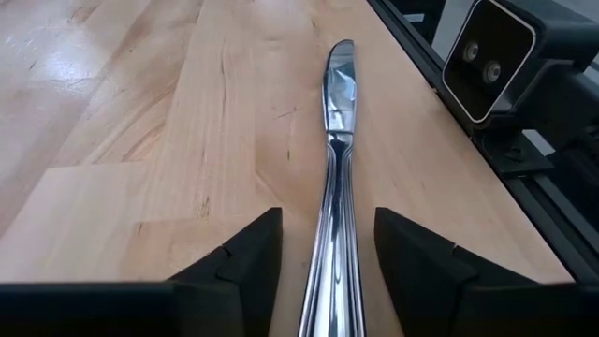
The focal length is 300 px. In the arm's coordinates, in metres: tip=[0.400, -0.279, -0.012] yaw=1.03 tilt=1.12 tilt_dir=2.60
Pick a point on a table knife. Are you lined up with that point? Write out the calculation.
Table knife: at (334, 187)
Spot straight below the gripper: (329, 224)
Gap right in the picture ≈ 0.001 m
Gap up in the picture ≈ 0.003 m
Picture right, in the arm's axes = (cos(yaw), sin(yaw)) = (cos(1.03), sin(1.03)) = (0.515, 0.857)
Picture up, in the arm's axes = (-sin(yaw), cos(yaw)) = (-0.857, 0.515)
Move = gap right × picture right + gap up × picture up = 0.001 × (0.515, 0.857) + 0.003 × (-0.857, 0.515) = (-0.002, 0.002) m
New position = tip + move = (0.400, -0.279) + (-0.002, 0.002) = (0.398, -0.277) m
Length of the move = √((-0.002)² + 0.002²) = 0.003 m
Lined up (within 0.02 m)? 0.003 < 0.02, so yes
